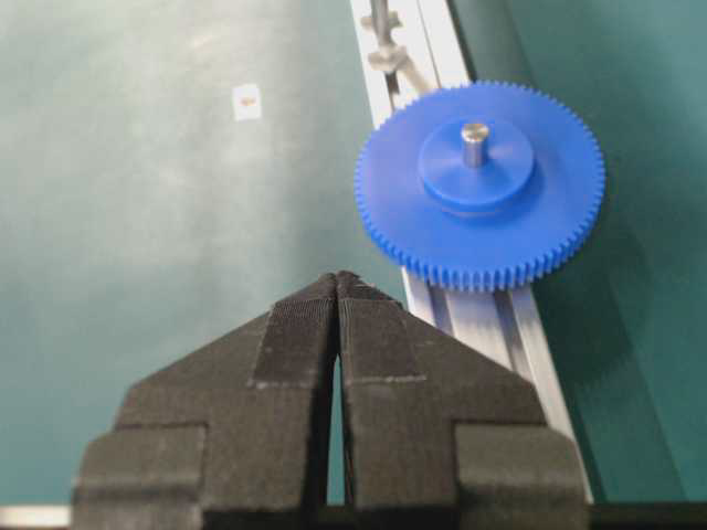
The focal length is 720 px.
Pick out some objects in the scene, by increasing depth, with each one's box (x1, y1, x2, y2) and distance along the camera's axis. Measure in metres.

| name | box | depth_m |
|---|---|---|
| metal shaft | [462, 123, 489, 168] | 0.321 |
| blue plastic gear | [355, 82, 605, 292] | 0.329 |
| silver aluminum rail | [350, 0, 577, 442] | 0.437 |
| small white sticker | [232, 84, 262, 121] | 0.469 |

